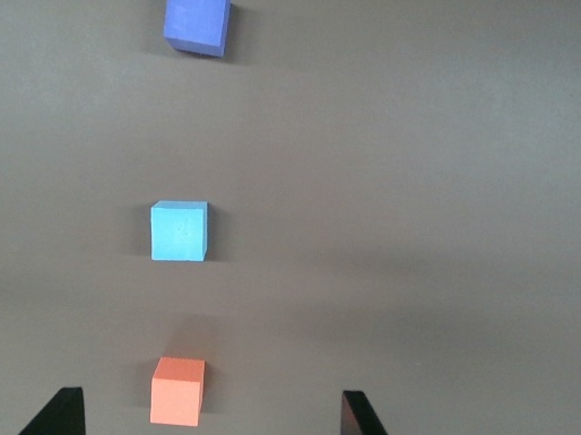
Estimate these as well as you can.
**Question:** How far left or right, up or down, and forward or back must the fingertips move to reach the blue block located at [199, 2]? [inches]
**Answer:** To get to the blue block located at [199, 2]: 1.3 inches to the left, 10.6 inches up and 12.3 inches forward.

**Question:** How much further along its pointing direction must the tool tip go to reach the level of the orange block located at [176, 402]? [inches]
**Answer:** 14.5 inches more.

**Question:** Which way and how far, horizontally and vertically, to line the fingers up with the orange block located at [176, 402]? [inches]
**Answer:** 2.9 inches to the left and 7.4 inches down in the tool frame.

